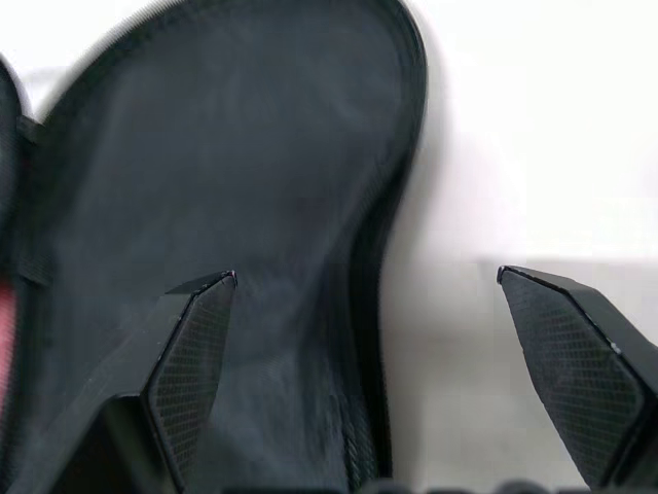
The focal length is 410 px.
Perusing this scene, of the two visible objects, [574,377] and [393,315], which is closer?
[574,377]

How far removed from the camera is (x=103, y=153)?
19.9 centimetres

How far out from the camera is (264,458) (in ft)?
0.37

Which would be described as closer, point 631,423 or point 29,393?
point 631,423

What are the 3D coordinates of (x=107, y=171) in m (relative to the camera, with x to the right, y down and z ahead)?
(-0.104, -0.036, 0.194)

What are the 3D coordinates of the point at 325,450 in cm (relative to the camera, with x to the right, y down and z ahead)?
(0.0, 5.4, 10.6)

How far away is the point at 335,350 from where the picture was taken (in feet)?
0.36

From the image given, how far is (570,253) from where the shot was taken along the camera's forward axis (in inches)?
4.45

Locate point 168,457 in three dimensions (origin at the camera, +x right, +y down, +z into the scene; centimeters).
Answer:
(-2.5, 3.4, 6.5)

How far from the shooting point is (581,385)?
7.2cm

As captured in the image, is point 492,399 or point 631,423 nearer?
point 631,423

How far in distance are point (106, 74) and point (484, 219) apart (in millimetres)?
206

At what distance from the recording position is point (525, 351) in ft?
0.31

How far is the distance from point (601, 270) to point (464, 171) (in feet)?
0.16

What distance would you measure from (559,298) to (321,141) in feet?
0.30

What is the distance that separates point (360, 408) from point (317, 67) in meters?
0.12

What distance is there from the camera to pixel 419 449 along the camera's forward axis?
0.10 m

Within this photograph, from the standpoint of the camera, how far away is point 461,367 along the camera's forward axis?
0.11 meters

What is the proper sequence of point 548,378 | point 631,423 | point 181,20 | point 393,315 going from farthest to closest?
1. point 181,20
2. point 393,315
3. point 548,378
4. point 631,423

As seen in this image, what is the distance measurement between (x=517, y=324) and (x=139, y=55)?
0.708 feet

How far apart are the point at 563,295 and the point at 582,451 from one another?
0.092 feet

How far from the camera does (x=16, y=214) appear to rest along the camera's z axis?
0.20m

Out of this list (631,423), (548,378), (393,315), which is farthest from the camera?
(393,315)
